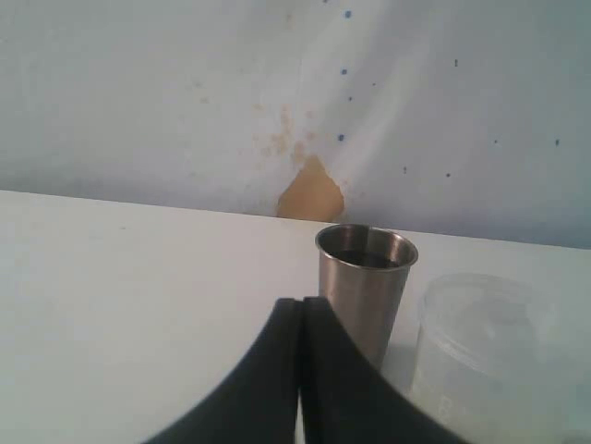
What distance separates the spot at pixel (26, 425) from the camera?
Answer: Approximately 33 cm
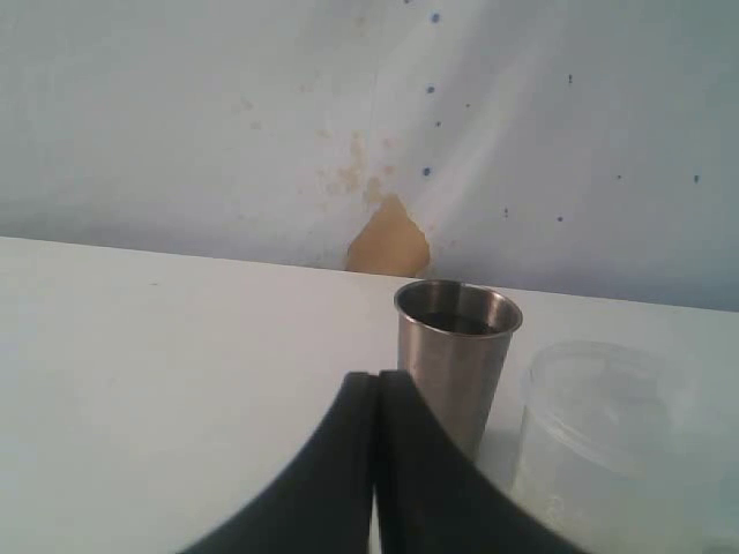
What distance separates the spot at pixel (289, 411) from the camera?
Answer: Approximately 46 cm
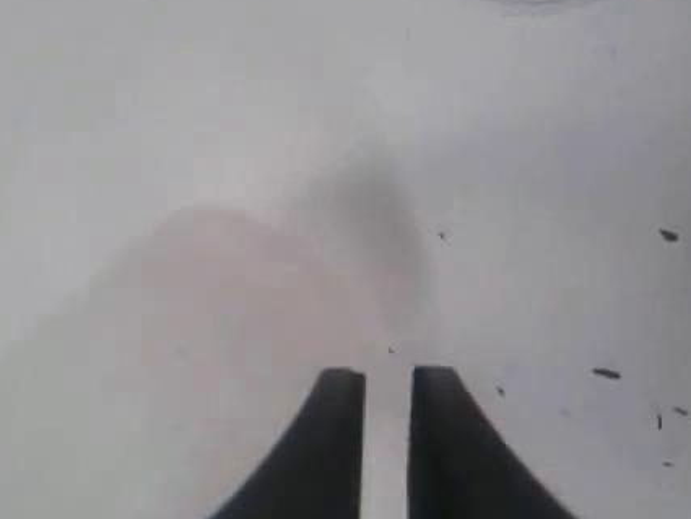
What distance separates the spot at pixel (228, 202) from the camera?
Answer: Approximately 31 cm
